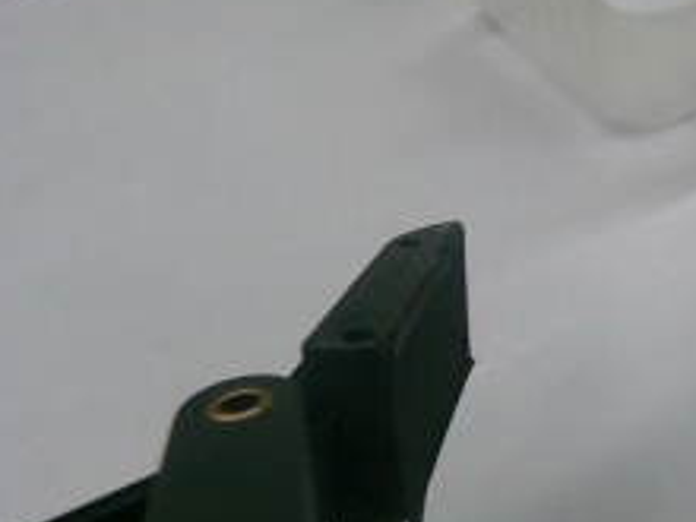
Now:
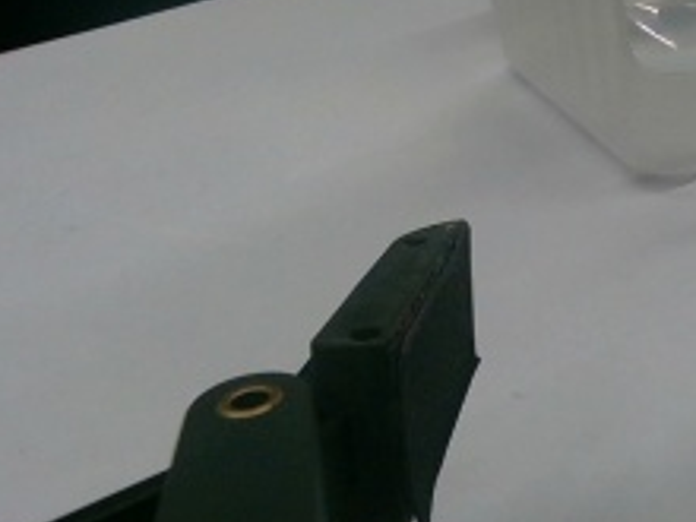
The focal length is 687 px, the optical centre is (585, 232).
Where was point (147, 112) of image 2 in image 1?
[105, 68]
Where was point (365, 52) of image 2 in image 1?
[331, 0]
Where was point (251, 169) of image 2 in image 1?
[212, 126]
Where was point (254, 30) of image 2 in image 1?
out of view
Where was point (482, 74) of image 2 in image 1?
[452, 21]
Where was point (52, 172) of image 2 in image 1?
[6, 133]
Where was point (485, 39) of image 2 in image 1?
out of view
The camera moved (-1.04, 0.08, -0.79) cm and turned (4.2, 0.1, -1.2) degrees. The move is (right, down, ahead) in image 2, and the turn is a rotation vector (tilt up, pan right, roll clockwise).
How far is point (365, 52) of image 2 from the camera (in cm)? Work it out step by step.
Match in image 1: (331, 0)
Lens distortion: small
Without the rotation = (331, 0) rotated by (-4.2, -0.1, 1.2) degrees = (339, 50)
Parallax in x = 339 − 365 = -26 px
Pixels from centre = 339 − 585 = -246 px
Depth = (focal length × move right − pixels from centre × move ahead) ÷ parallax = (687 × (-1.04) − (-246) × (-0.79)) ÷ (-26) = (-714.48 − 194.34) ÷ (-26) = -908.82 ÷ (-26) = 35.0 cm
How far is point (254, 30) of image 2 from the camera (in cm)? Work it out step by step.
Match in image 1: out of view, so can't triangulate
Depth by eye ≈ 36.5 cm
